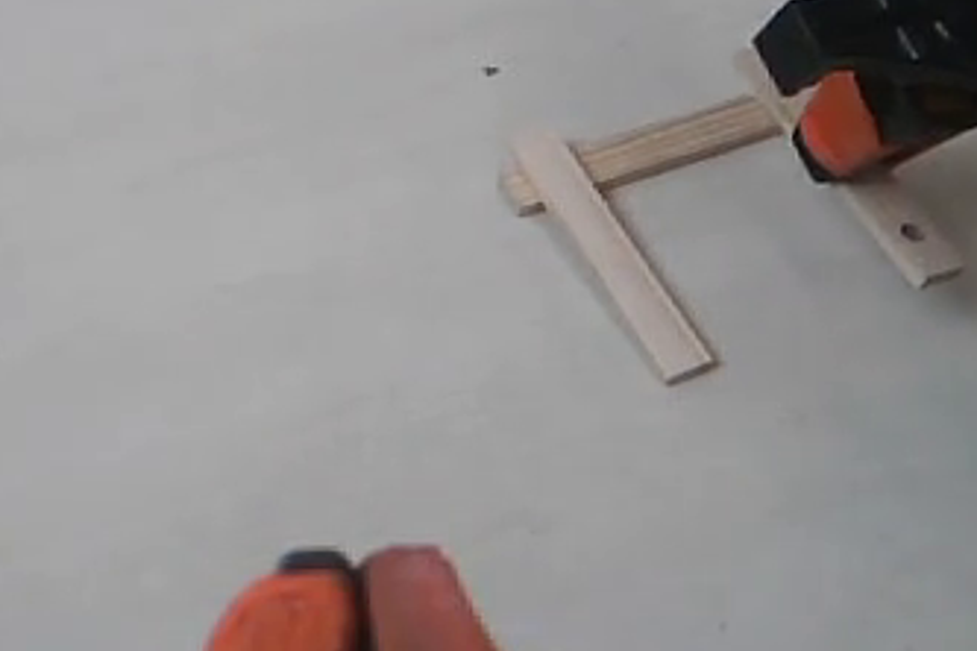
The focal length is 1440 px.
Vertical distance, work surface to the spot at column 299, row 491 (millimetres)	0
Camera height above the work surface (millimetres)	403
